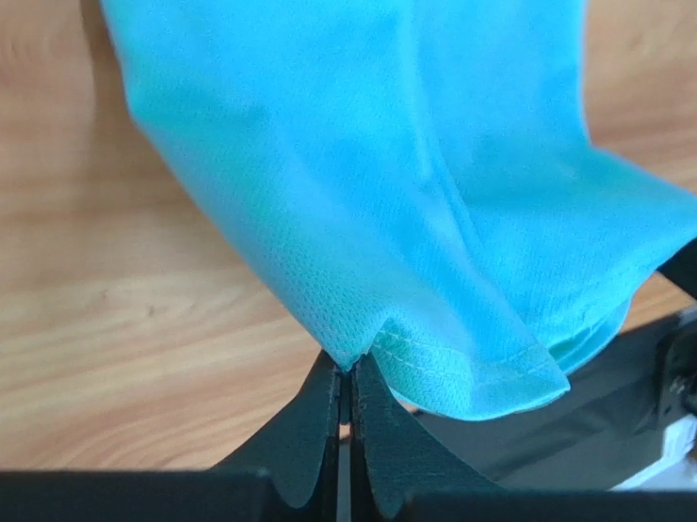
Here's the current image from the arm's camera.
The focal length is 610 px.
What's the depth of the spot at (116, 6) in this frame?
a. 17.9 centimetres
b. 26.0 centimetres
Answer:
a
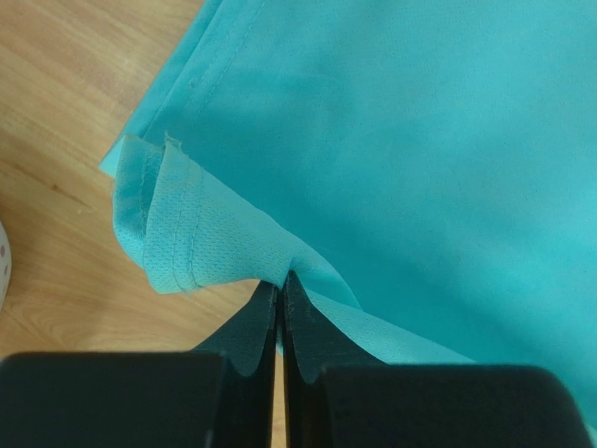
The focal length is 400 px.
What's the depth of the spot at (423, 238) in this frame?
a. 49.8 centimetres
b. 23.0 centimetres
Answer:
b
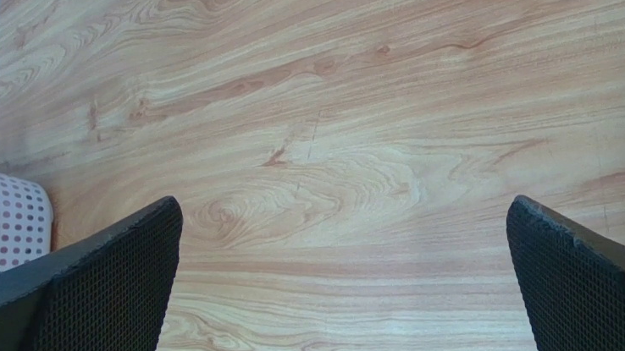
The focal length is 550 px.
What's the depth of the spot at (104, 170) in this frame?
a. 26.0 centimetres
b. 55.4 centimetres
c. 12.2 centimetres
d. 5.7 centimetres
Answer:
b
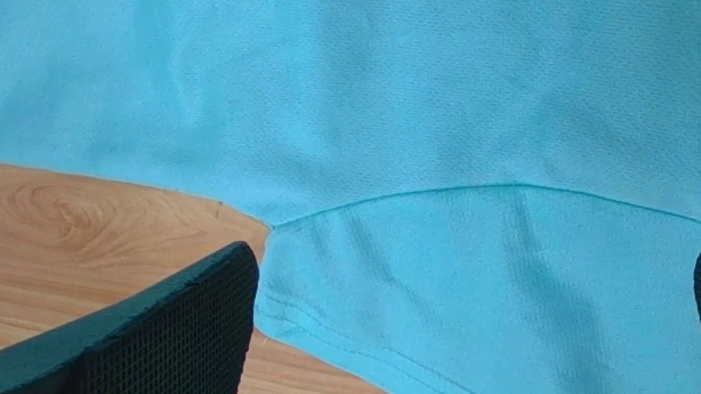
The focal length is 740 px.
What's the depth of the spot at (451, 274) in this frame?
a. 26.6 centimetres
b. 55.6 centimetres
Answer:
a
